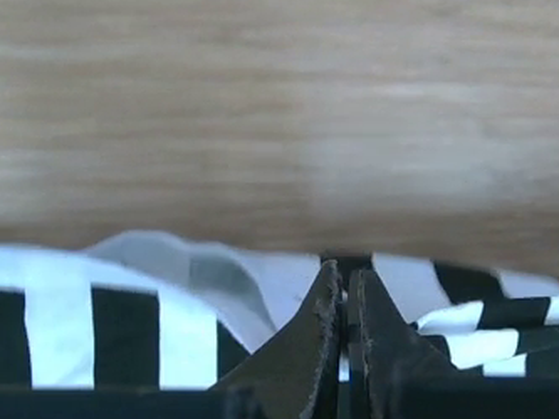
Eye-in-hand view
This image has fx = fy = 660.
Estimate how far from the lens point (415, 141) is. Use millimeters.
About 218 mm
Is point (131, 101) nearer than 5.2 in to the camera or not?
No
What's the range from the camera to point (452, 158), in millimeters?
About 221 mm
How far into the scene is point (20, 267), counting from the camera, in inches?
About 7.9 in
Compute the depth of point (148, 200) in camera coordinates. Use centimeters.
About 21.2 cm
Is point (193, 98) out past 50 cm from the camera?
No
